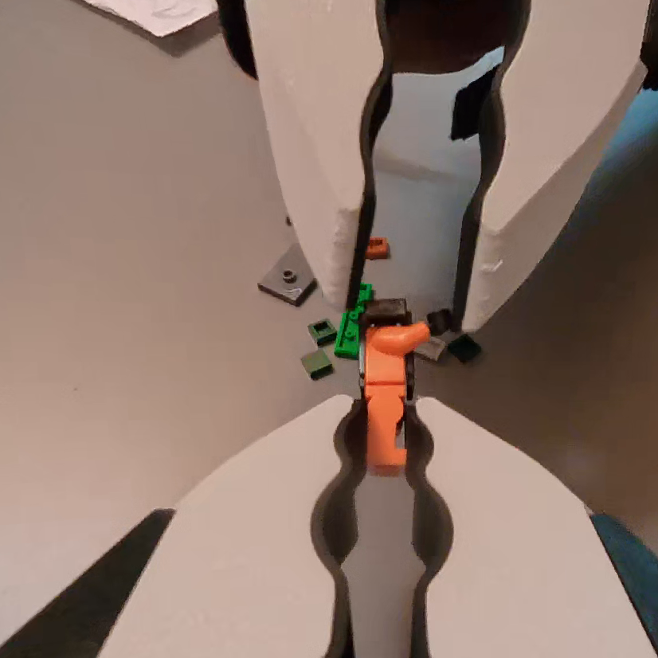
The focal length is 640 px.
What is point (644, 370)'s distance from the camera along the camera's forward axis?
0.681ft

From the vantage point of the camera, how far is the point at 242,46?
140mm

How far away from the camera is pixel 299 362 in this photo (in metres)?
0.217

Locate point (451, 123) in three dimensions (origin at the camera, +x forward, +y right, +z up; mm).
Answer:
(295, 55, 84)

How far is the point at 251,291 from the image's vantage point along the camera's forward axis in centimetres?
23.9

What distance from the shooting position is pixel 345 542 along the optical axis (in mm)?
103

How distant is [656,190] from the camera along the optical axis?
0.868 ft

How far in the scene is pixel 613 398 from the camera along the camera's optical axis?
201 millimetres

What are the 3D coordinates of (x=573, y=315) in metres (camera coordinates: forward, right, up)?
(0.224, 0.087, 0.002)

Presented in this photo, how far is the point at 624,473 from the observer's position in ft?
0.600

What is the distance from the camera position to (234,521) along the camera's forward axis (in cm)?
8.9
